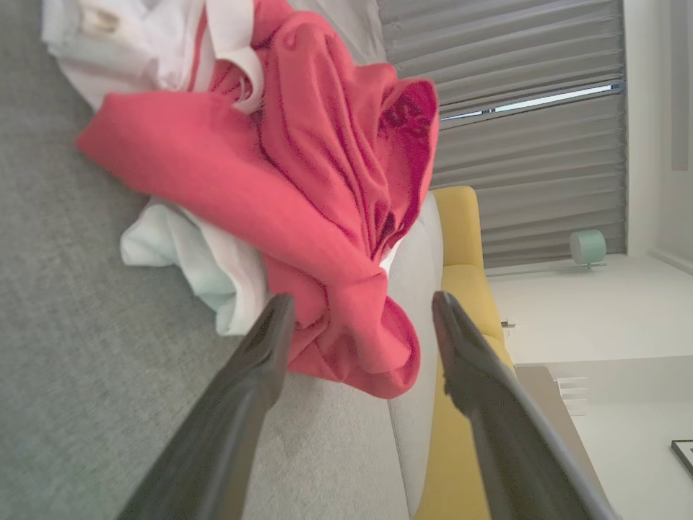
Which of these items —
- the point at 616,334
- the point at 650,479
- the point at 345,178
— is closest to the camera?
the point at 345,178

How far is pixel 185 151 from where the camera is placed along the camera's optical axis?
11.3cm

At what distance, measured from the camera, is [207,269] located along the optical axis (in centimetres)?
12.9

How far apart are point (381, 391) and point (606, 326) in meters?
2.450

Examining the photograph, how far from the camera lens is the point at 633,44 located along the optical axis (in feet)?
9.089

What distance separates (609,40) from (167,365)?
400.6 cm

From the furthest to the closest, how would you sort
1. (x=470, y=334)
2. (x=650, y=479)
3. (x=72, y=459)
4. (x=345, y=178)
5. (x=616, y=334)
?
(x=616, y=334)
(x=650, y=479)
(x=345, y=178)
(x=72, y=459)
(x=470, y=334)

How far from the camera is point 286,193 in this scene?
13.5 centimetres

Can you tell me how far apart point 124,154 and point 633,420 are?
2.303 meters

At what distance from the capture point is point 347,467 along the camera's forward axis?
11.03 inches

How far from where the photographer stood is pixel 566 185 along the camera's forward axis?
3.202 meters

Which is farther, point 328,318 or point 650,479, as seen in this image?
point 650,479

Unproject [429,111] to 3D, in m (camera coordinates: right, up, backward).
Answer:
(0.038, 0.067, -0.161)

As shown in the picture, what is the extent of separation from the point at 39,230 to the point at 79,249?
0.012 m

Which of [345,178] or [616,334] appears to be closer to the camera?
[345,178]

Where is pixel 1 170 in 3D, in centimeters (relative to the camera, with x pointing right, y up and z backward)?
(-10.0, 2.6, -10.2)

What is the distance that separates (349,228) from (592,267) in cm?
361.0

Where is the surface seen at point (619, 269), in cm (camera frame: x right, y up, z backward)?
(232.4, -7.4, -287.3)

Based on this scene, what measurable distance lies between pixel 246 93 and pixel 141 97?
1.71 inches

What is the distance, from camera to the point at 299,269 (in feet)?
0.463

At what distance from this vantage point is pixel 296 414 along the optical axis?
221 mm

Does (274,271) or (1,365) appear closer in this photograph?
(1,365)

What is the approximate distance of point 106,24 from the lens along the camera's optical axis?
0.106 m
